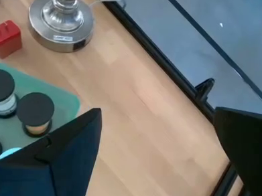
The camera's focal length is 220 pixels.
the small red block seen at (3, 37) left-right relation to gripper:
Left.
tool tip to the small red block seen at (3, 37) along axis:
26.0 cm.
